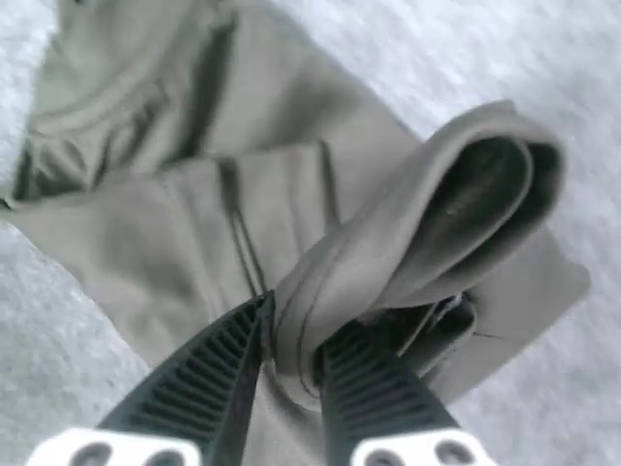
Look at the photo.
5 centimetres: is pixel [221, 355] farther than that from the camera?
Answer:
Yes.
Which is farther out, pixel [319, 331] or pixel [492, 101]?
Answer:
Pixel [492, 101].
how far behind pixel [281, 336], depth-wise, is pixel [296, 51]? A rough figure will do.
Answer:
4 centimetres.
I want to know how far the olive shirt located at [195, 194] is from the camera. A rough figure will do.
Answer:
16 centimetres.
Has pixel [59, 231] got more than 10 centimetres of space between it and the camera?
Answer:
Yes.
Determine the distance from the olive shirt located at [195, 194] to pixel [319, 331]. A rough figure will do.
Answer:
8 centimetres.
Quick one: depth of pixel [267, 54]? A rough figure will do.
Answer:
16 centimetres.
